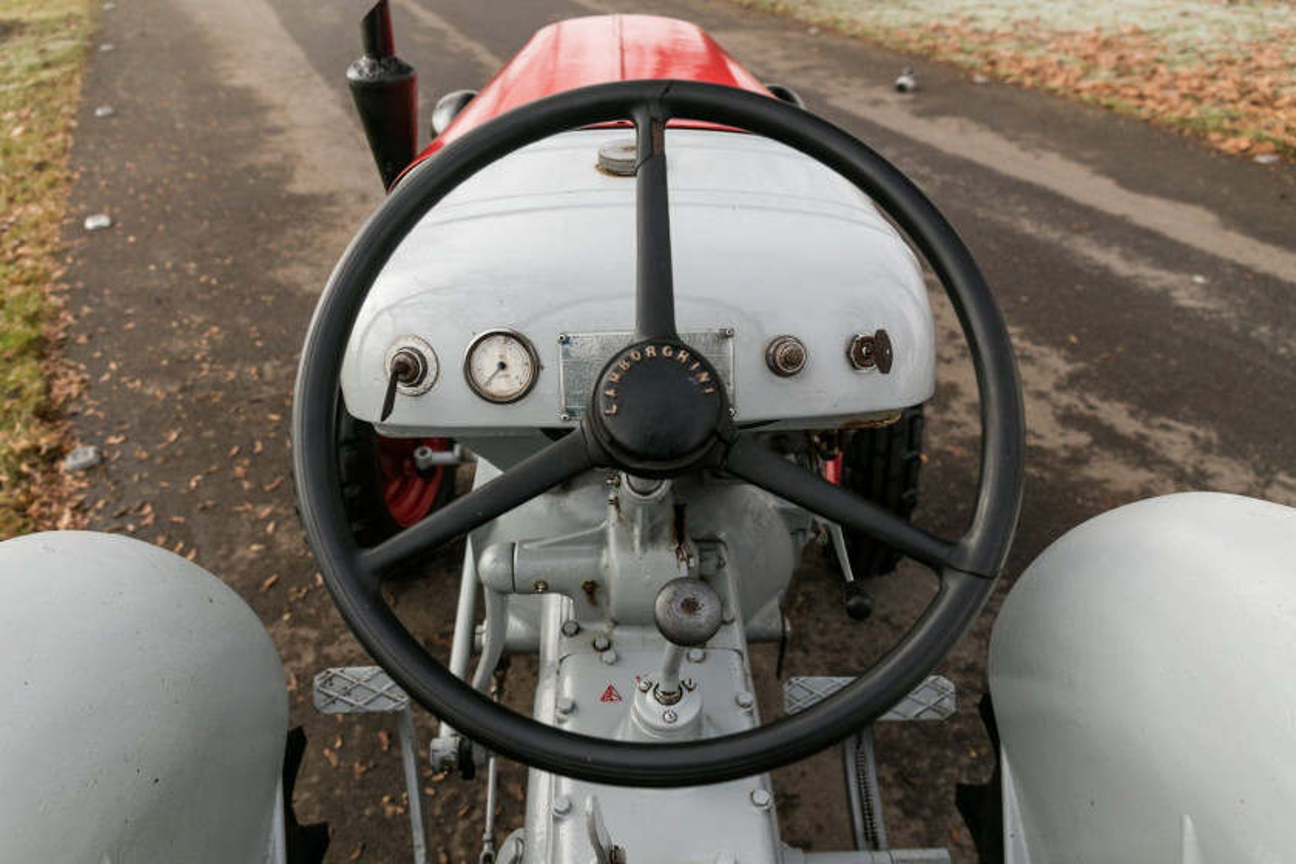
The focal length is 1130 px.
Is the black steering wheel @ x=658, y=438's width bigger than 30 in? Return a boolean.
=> false
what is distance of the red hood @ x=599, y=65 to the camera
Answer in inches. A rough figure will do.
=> 49 in
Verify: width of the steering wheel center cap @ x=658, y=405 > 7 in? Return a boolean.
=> false
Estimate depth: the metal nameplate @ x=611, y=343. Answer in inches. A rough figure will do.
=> 34 in
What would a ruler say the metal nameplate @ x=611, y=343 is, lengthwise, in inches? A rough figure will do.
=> 5 in
